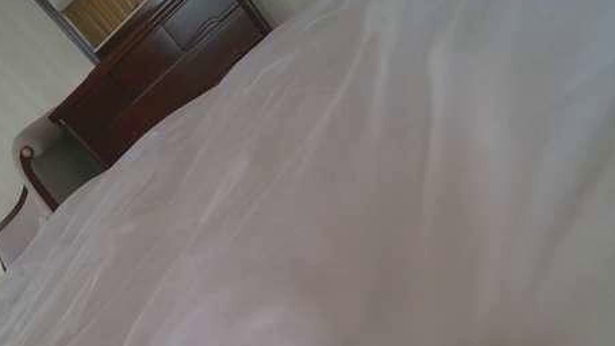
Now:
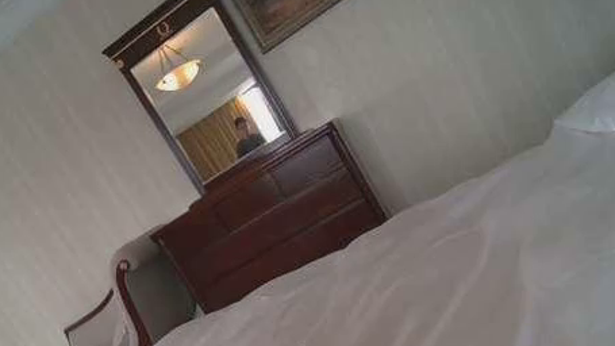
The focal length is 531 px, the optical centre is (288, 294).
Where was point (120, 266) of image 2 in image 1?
[24, 154]
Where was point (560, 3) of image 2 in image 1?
out of view
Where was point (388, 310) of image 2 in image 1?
[254, 94]
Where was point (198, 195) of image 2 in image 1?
[91, 65]
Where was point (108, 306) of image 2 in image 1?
[26, 202]
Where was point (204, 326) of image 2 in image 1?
[104, 176]
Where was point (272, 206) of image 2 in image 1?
[171, 62]
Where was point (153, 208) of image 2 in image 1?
[47, 89]
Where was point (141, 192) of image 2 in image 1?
[29, 72]
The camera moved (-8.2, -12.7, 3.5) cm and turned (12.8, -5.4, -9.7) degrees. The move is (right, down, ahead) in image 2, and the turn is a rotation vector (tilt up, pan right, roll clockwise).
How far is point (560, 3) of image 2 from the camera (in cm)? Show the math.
Match in image 1: out of view, so can't triangulate
Estimated depth ≈ 269.3 cm
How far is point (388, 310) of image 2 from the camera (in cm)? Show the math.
Match in image 1: (254, 94)
Lens distortion: small
Corrected for the turn = (254, 94) rotated by (-12.8, 5.4, 9.7) degrees = (327, 222)
Parallax in y = 222 − 310 = -88 px
Pixels from centre = 222 − 294 = -72 px
Depth = (focal length × move down − pixels from centre × move ahead) / parallax = (531 × (-12.7) − (-72) × 3.5) / (-88) = (-6743.7 − (-252)) / (-88) = -6491.7 / (-88) = 73.8 cm
